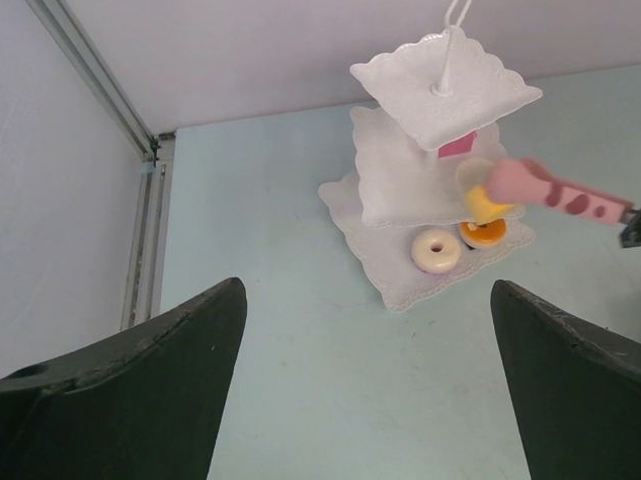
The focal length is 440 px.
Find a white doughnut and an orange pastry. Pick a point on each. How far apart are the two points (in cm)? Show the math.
White doughnut: at (437, 251), depth: about 61.8 cm
Orange pastry: at (482, 236), depth: about 61.7 cm
Difference in the image plane: about 6.7 cm
Depth difference = 61.8 - 61.7 = 0.1 cm
Distance = sqrt(difference in the image plane^2 + depth difference^2) = sqrt(6.7^2 + 0.1^2) = 6.7 cm
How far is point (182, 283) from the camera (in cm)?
63.6
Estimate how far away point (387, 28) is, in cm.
69.8
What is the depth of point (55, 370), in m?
0.074
